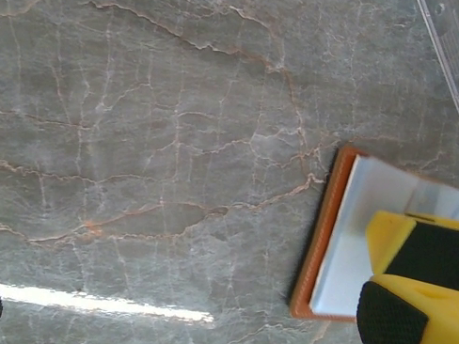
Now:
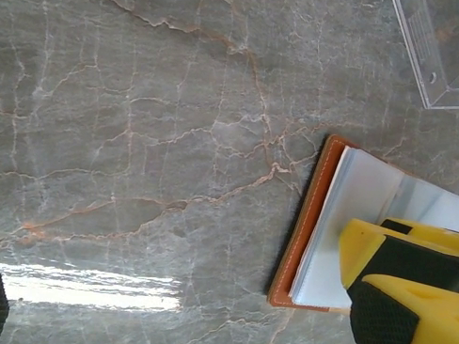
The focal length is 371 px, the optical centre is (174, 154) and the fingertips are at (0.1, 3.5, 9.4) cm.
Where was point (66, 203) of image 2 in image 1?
[121, 205]
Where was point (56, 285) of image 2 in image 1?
[110, 279]
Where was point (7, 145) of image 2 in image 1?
[73, 152]
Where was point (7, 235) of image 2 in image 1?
[70, 232]
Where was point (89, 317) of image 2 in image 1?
[138, 311]
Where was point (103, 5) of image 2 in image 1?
[157, 31]
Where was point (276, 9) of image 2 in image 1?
[311, 32]
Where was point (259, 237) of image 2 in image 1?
[296, 244]
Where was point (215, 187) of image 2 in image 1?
[254, 195]
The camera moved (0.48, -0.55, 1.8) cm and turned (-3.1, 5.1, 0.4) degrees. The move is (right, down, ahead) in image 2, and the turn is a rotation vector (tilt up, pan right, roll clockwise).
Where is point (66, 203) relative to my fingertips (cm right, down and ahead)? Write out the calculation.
Match in image 1: (121, 205)
Lens distortion: small
With the camera's turn undone = (121, 205) rotated by (3.1, -5.1, -0.4) degrees = (87, 186)
Parallax in x = 87 − 66 = 21 px
Pixels from centre = 87 − 174 = -87 px
Depth = (focal length × move right − pixels from centre × move ahead) / parallax = (371 × 0.48 − (-87) × 1.8) / 21 = (178.08 − (-156.6)) / 21 = 334.68 / 21 = 15.9 cm
Right of the camera = (x − centre x) × depth / focal length = (66 − 174) × 15.9 / 371 = -4.6 cm
Down from the camera = (y − centre y) × depth / focal length = (203 − 154) × 15.9 / 371 = 2.1 cm
From the fingertips = (right, down, depth) − fingertips = (-4.6, 2.1, 15.9) − (0.1, 3.5, 9.4) = (-4.7, -1.4, 6.5) cm
Between the fingers? no
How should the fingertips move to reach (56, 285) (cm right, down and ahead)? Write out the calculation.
Match in image 1: (110, 279)
Lens distortion: small
With the camera's turn undone = (110, 279) rotated by (3.1, -5.1, -0.4) degrees = (78, 260)
Parallax in y = 260 − 285 = -25 px
Pixels from centre = 260 − 154 = 106 px
Depth = (focal length × move down − pixels from centre × move ahead) / parallax = (371 × (-0.55) − 106 × 1.8) / (-25) = (-204.05 − 190.8) / (-25) = -394.85 / (-25) = 15.8 cm
Right of the camera = (x − centre x) × depth / focal length = (56 − 174) × 15.8 / 371 = -5.0 cm
Down from the camera = (y − centre y) × depth / focal length = (285 − 154) × 15.8 / 371 = 5.6 cm
From the fingertips = (right, down, depth) − fingertips = (-5.0, 5.6, 15.8) − (0.1, 3.5, 9.4) = (-5.1, 2.1, 6.4) cm
Between the fingers? no
